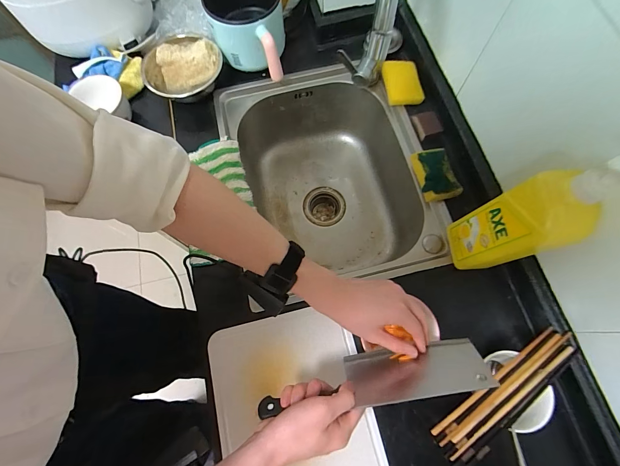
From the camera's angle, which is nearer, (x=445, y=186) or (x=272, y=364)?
(x=272, y=364)

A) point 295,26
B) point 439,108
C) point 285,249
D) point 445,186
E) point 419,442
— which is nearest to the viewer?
point 285,249

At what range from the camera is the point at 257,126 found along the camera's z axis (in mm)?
757

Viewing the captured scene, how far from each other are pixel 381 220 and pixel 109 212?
0.621 meters

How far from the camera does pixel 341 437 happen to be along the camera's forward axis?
1.114ft

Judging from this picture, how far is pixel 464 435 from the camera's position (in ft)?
1.343

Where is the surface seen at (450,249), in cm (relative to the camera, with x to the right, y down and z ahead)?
(25.3, 3.0, 54.8)

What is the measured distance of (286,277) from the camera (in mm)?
362

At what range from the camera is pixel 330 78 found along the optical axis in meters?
0.703

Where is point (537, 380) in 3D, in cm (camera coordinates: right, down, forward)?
(32.3, 20.8, 43.0)

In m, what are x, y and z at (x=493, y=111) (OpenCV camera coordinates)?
(0.339, -0.225, 0.562)

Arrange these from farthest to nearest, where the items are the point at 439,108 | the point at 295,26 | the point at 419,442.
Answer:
the point at 295,26 → the point at 439,108 → the point at 419,442

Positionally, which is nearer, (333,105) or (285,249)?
(285,249)

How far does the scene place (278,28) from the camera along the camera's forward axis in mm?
642

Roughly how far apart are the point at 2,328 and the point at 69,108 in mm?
170

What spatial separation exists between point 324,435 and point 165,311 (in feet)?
1.393

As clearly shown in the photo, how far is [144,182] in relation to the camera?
0.899 feet

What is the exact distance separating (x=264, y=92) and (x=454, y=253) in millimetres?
528

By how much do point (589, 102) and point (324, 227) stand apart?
1.813ft

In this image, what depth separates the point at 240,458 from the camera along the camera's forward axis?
0.302 m

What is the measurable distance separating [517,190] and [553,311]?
0.754 feet

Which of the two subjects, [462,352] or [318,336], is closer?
[462,352]

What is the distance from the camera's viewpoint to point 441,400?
47.8 centimetres
